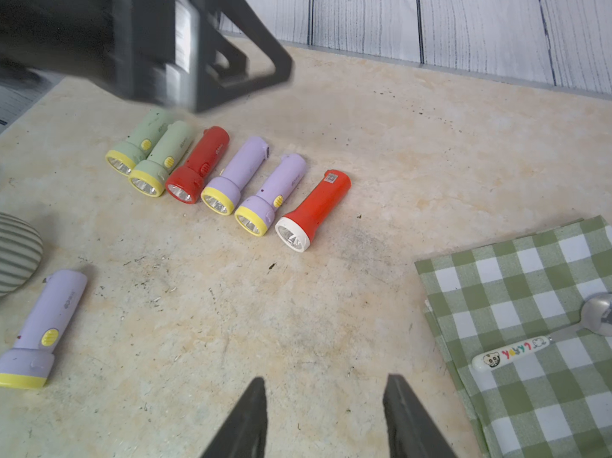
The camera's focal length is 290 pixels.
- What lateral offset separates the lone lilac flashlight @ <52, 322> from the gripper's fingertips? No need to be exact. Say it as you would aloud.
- left by thirty-one centimetres
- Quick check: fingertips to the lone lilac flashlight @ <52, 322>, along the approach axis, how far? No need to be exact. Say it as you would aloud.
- seventeen centimetres
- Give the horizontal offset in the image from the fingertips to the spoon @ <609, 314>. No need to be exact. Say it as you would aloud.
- right by twenty-seven centimetres
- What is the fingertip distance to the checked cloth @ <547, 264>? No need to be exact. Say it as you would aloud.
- thirty-two centimetres
